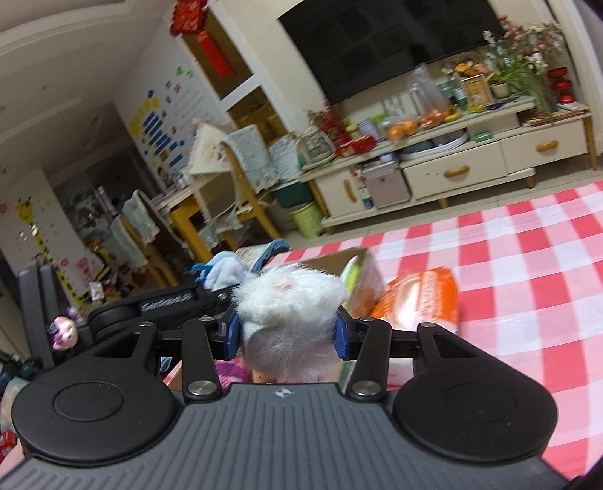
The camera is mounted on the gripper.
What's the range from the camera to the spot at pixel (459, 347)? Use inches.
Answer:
around 2.7 in
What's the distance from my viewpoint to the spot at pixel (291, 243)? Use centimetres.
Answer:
around 189.9 cm
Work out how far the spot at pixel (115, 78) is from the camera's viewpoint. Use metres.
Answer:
around 2.097 m
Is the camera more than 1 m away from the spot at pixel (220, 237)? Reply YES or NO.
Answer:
YES
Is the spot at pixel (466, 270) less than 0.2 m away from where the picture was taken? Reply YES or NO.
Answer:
NO
